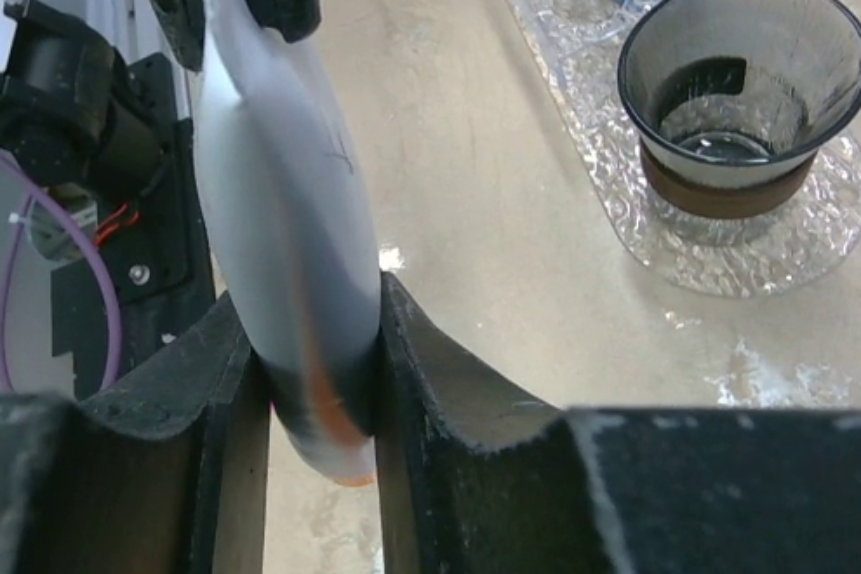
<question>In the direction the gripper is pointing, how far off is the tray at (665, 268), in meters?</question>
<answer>0.109 meters.</answer>
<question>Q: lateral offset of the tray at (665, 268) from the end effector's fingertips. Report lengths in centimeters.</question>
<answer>Right by 16.8 centimeters.</answer>
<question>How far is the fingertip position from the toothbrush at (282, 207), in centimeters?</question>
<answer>7.4 centimeters.</answer>
